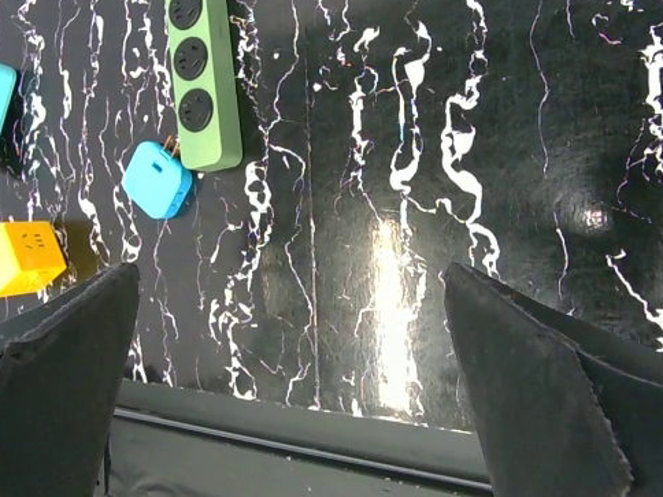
[request] Which vertical direction in the frame gets the green power strip over to the blue plug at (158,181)?
[reply] down
[request] To bring the blue plug into line with the stationary gripper, toward which side of the picture should it be moved?
[reply] right
[request] is the green power strip on the left or right of the robot's hand in this shot?
[reply] left
[request] Say the robot moves its gripper 190 mm forward in the direction it's pointing. Would the fingertips end up past where they'd be level with the green power strip? (yes/no)
[reply] No
